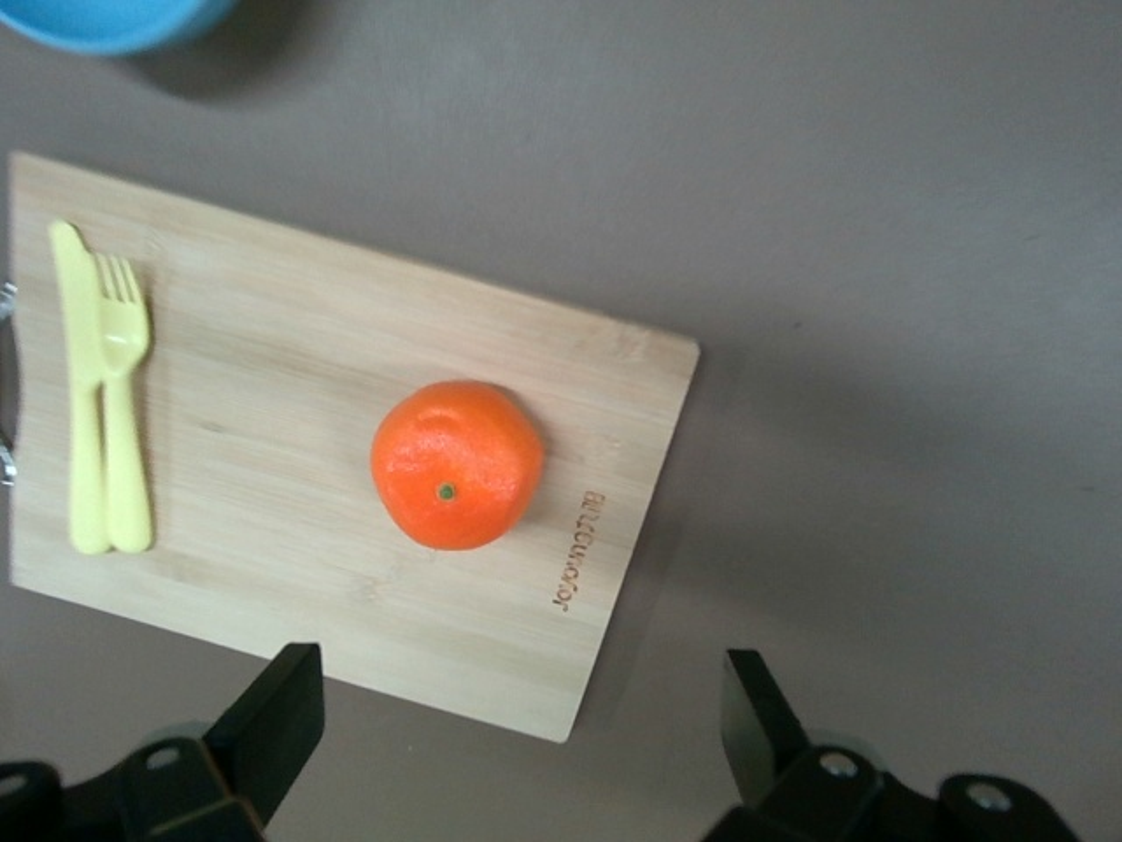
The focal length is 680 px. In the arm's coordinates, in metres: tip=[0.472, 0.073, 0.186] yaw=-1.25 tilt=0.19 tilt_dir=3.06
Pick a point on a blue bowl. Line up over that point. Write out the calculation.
Blue bowl: at (79, 30)
Going straight down, the gripper lands at: (572, 460)
Gap right in the image ≈ -0.192 m
Gap up in the image ≈ 0.187 m
Image right, in the arm's axes = (cos(yaw), sin(yaw)) = (cos(-1.25), sin(-1.25)) = (0.315, -0.949)
Image up, in the arm's axes = (-sin(yaw), cos(yaw)) = (0.949, 0.315)
Move = gap right × image right + gap up × image up = -0.192 × (0.315, -0.949) + 0.187 × (0.949, 0.315) = (0.117, 0.241) m
New position = tip + move = (0.472, 0.073) + (0.117, 0.241) = (0.589, 0.314) m
Distance to move = √(0.117² + 0.241²) = 0.268 m
Lined up already (within 0.02 m)? 0.268 ≥ 0.02, so no
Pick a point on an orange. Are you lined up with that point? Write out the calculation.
Orange: at (458, 456)
Going straight down, the gripper lands at: (572, 460)
Gap right in the image ≈ -0.043 m
Gap up in the image ≈ 0.019 m
Image right, in the arm's axes = (cos(yaw), sin(yaw)) = (cos(-1.25), sin(-1.25)) = (0.315, -0.949)
Image up, in the arm's axes = (-sin(yaw), cos(yaw)) = (0.949, 0.315)
Move = gap right × image right + gap up × image up = -0.043 × (0.315, -0.949) + 0.019 × (0.949, 0.315) = (0.004, 0.047) m
New position = tip + move = (0.472, 0.073) + (0.004, 0.047) = (0.476, 0.120) m
Distance to move = √(0.004² + 0.047²) = 0.047 m
Lined up (within 0.02 m)? 0.047 ≥ 0.02, so no
